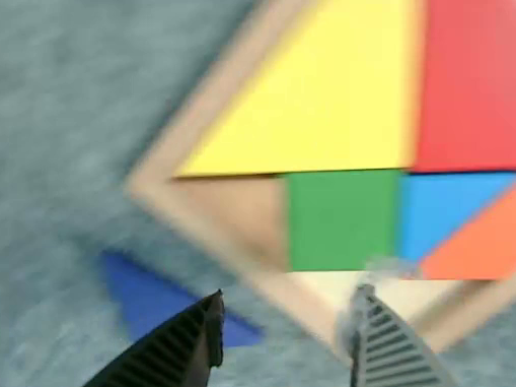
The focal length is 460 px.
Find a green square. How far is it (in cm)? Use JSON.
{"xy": [343, 213], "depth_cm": 14.4}
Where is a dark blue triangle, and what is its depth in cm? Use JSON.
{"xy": [149, 298], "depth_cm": 16.3}
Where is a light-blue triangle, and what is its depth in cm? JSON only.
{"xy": [440, 203], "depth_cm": 14.0}
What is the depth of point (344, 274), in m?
0.163
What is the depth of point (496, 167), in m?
0.135
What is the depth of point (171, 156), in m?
0.140
